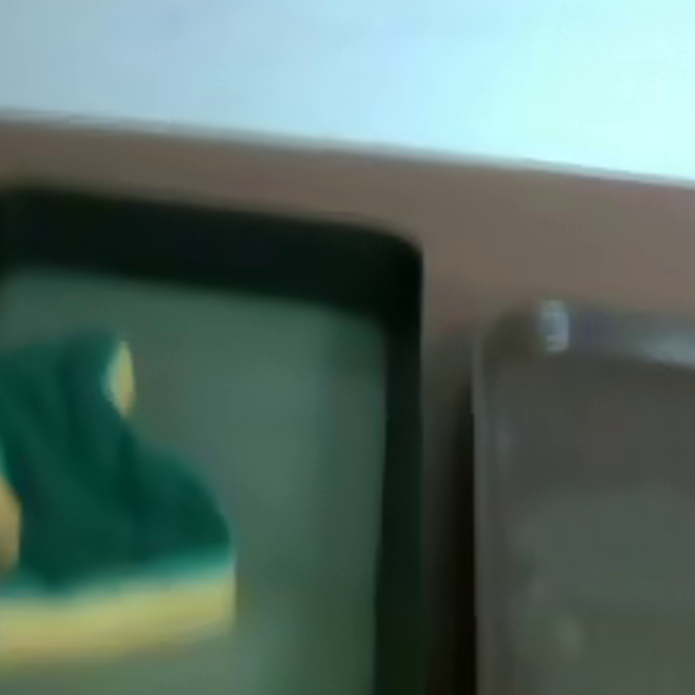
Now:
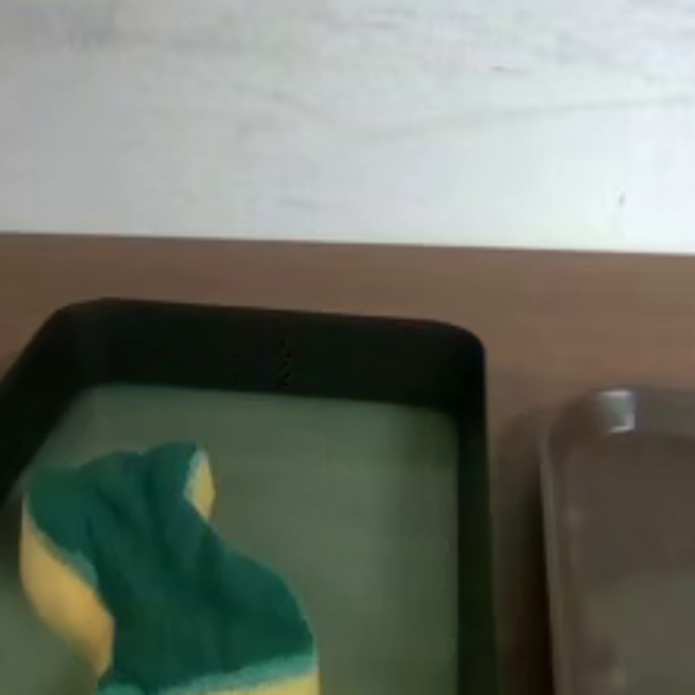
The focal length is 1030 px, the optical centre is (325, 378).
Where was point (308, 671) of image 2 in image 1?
[224, 573]
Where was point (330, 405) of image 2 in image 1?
[259, 305]
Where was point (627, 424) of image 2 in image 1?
[560, 342]
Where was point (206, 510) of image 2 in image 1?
[125, 403]
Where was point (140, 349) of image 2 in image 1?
[62, 234]
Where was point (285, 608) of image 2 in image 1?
[204, 508]
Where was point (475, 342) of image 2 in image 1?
[413, 250]
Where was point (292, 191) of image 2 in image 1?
[230, 82]
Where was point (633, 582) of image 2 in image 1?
[557, 498]
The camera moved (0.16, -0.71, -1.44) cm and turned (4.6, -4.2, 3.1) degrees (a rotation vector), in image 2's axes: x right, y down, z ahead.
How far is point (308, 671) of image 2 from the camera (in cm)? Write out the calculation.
Match in image 1: (224, 573)
Lens distortion: small
Corrected for the turn = (224, 573) rotated by (-4.6, 4.2, -3.1) degrees = (312, 662)
Parallax in y = 662 - 671 = -9 px, too small to triangulate
Estimated depth ≈ 29.0 cm
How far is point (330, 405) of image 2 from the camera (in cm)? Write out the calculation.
Match in image 1: (259, 305)
Lens distortion: small
Corrected for the turn = (259, 305) rotated by (-4.6, 4.2, -3.1) degrees = (333, 389)
Parallax in y = 389 - 405 = -16 px
Pixels from centre = 389 - 378 = 11 px
Depth = (focal length × move down - pixels from centre × move ahead) / parallax = (1030 × (-0.71) - 11 × (-1.44)) / (-16) = (-731.3 - (-15.84)) / (-16) = -715.46 / (-16) = 44.7 cm
